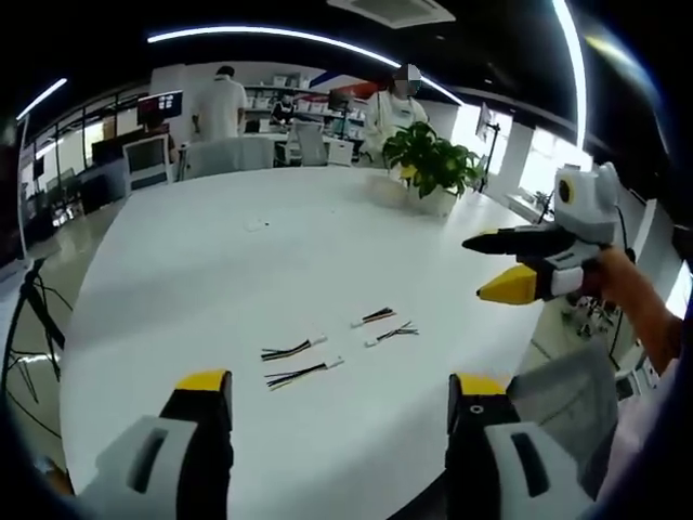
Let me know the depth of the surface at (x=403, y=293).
0.408 meters

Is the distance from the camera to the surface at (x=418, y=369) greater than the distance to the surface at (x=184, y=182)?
no

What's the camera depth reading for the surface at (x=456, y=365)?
0.286 meters

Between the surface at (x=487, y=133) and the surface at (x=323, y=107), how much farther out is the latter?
2.983 meters

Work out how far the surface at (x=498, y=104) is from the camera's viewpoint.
3.623 meters

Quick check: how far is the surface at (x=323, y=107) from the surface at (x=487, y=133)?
4.427 meters

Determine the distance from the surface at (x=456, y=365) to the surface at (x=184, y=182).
1.088 meters

